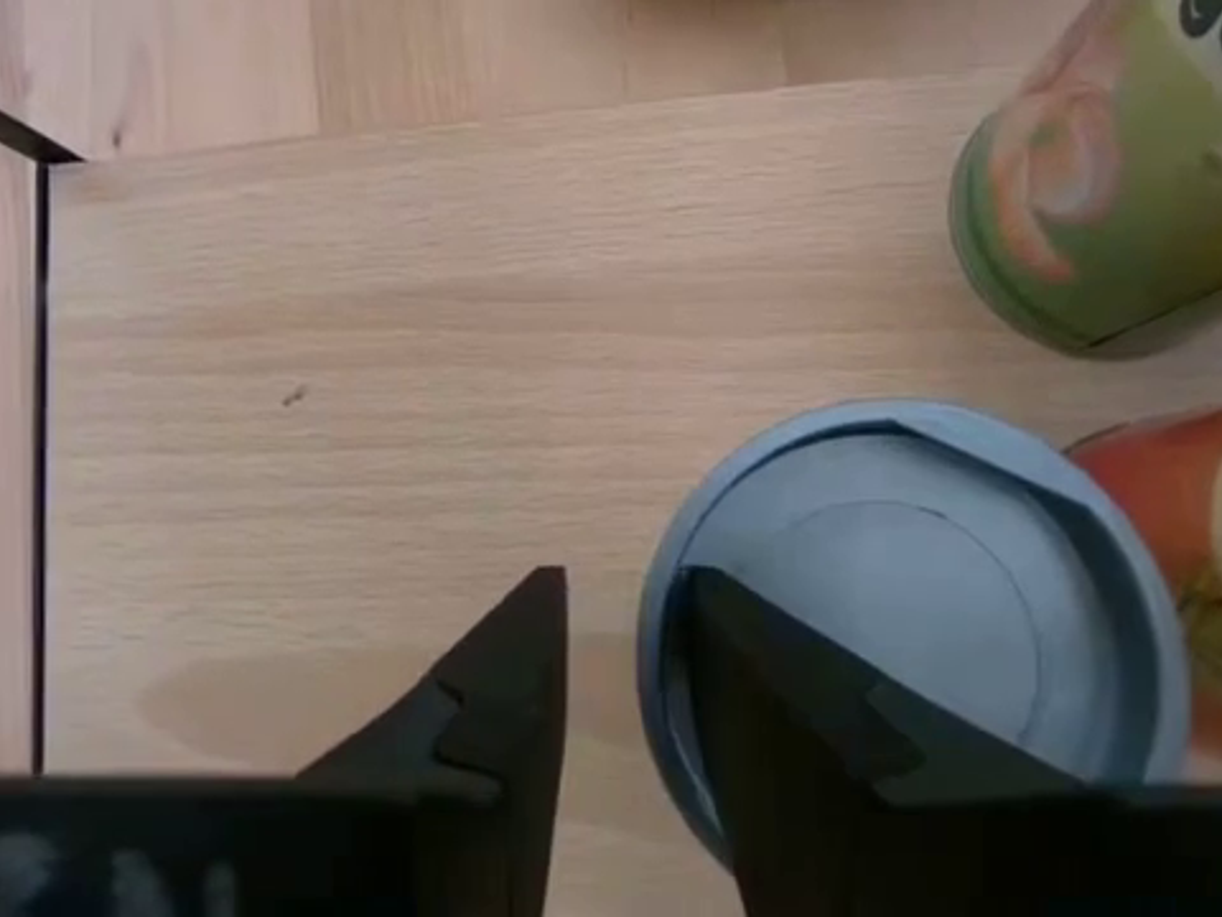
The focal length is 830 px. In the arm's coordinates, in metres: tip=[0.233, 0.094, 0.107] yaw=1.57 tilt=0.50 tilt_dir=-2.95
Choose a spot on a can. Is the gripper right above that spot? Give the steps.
Can: pixel (1167, 166)
Going straight down, the gripper lands at: (642, 581)
Offset right in the image ≈ 0.083 m
Offset up in the image ≈ 0.065 m
Image right, in the arm's axes = (cos(yaw), sin(yaw)) = (cos(1.57), sin(1.57)) = (0.001, 1.000)
Image up, in the arm's axes = (-sin(yaw), cos(yaw)) = (-1.000, 0.001)
Move = offset right * image right + offset up * image up = 0.083 * (0.001, 1.000) + 0.065 * (-1.000, 0.001) = (-0.065, 0.083) m
Goal = tip + move = (0.233, 0.094) + (-0.065, 0.083) = (0.168, 0.177) m
Length of the move = sqrt((-0.065)^2 + 0.083^2) = 0.105 m
Lined up (within 0.02 m)? 0.105 >= 0.02, so no
